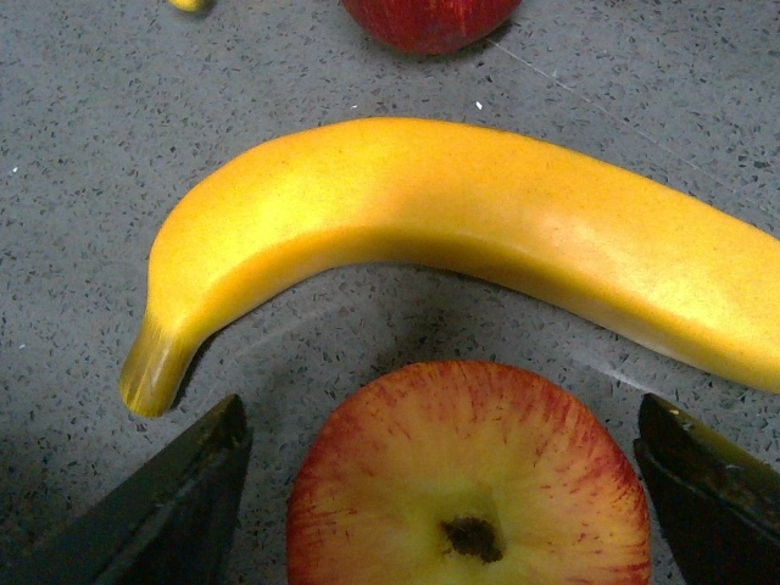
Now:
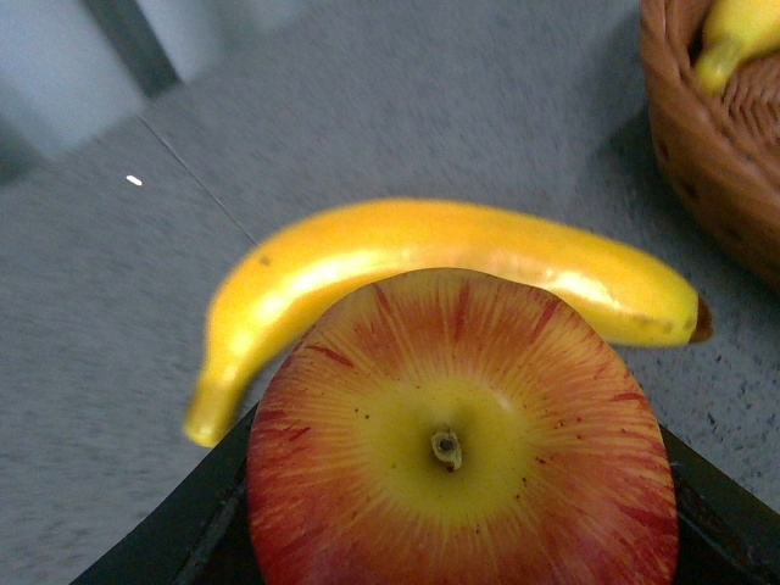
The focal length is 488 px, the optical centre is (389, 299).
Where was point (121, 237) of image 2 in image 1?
out of view
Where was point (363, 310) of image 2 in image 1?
moved
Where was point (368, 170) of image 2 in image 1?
out of view
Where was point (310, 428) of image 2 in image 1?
moved
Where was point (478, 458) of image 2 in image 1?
moved
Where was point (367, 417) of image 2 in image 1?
moved
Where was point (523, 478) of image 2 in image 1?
moved
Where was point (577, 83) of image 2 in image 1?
out of view
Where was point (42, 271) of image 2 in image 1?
out of view
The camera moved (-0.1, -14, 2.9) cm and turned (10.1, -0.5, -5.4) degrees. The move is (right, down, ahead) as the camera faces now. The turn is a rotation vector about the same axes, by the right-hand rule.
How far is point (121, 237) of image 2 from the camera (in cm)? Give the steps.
Same point in image 1: out of view, so can't triangulate
Depth by eye ≈ 24.4 cm
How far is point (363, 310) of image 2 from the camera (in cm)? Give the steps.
Same point in image 1: it moved, so can't triangulate
Depth by eye ≈ 7.3 cm
